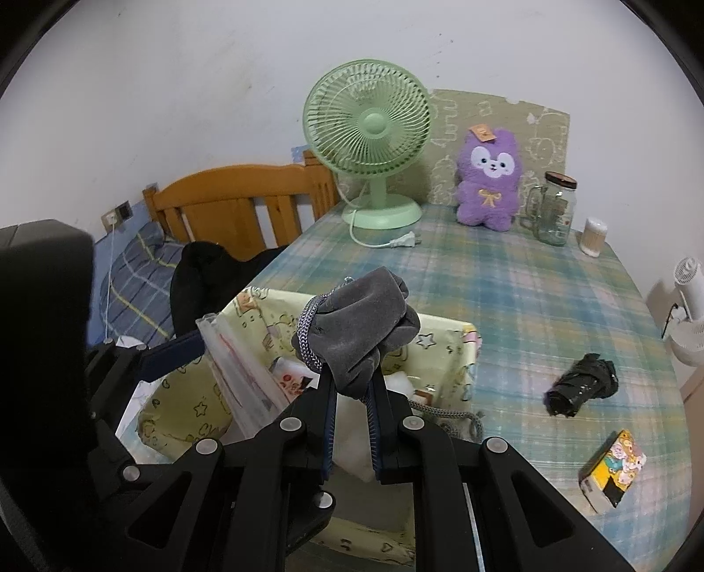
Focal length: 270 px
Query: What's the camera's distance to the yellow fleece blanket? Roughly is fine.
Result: Not visible.
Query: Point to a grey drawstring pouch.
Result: (357, 321)
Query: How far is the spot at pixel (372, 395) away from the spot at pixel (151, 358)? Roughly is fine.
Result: ~12 centimeters.
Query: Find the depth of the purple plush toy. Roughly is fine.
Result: ~43 centimeters.
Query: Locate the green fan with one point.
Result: (370, 132)
